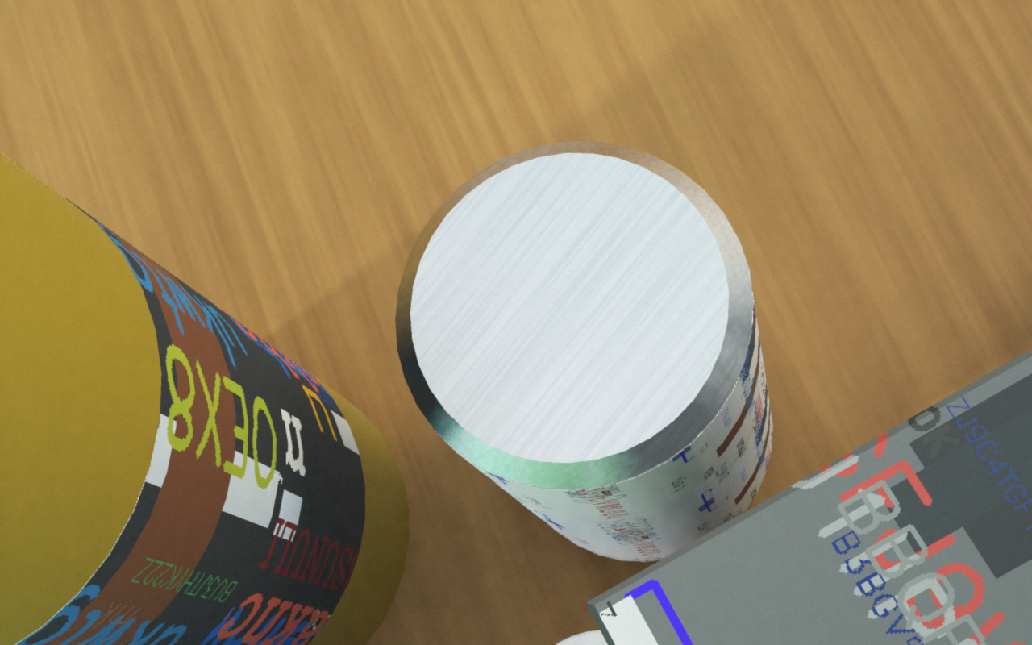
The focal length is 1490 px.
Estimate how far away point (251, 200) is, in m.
0.42
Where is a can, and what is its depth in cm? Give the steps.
Position in the image: (592, 346)
Opposite edges: (406, 382), (758, 328)
Size in the image = √((758 − 406)² + (382 − 328)²) = 356 px
True size ≈ 6.4 cm
Distance from the camera = focal length × true size ÷ size in the image = 1490 × 6.4 ÷ 356 = 26.8 cm
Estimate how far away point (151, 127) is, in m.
0.44
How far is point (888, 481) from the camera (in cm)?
15.6
